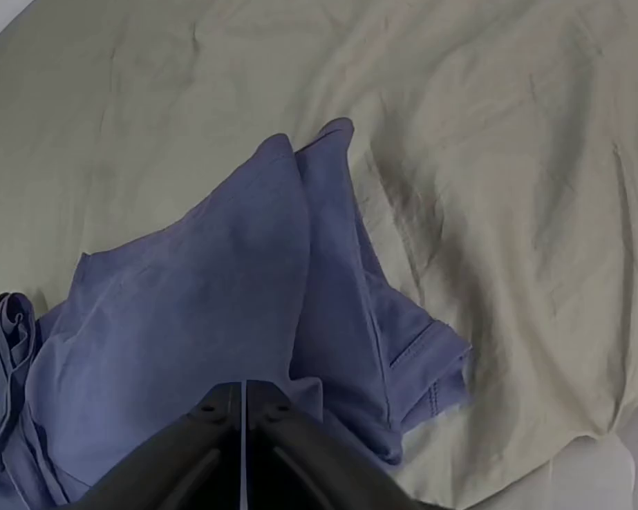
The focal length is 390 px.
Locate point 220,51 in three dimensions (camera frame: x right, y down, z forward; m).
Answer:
(-0.077, -0.169, 0.289)

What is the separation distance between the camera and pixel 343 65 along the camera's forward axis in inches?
9.52

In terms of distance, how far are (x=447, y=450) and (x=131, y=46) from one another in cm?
44.2

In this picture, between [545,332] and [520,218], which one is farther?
[520,218]

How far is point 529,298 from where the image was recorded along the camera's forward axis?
0.531ft

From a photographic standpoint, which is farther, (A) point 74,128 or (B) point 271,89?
(A) point 74,128

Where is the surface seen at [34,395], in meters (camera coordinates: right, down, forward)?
(-0.190, 0.104, 0.212)

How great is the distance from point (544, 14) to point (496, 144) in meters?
0.12

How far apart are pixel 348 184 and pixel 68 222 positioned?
23.1 cm

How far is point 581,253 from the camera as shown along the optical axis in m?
0.16

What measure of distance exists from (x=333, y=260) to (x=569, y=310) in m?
0.11

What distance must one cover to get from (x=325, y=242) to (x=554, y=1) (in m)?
0.24

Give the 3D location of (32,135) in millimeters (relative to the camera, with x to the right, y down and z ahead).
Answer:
(-330, -139, 357)

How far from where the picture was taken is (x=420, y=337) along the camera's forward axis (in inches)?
6.37

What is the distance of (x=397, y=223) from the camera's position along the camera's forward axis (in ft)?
0.64

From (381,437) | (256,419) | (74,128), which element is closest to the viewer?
(256,419)

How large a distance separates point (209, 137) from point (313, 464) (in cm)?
23.4

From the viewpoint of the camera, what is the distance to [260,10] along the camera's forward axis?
0.29 meters

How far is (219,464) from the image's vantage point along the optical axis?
75 millimetres

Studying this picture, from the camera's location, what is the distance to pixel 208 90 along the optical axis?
274 mm

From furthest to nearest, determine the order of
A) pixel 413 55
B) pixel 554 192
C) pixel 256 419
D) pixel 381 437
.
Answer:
pixel 413 55 > pixel 554 192 > pixel 381 437 > pixel 256 419

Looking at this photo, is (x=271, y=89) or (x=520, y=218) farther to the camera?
(x=271, y=89)

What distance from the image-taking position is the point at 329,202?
0.639 feet
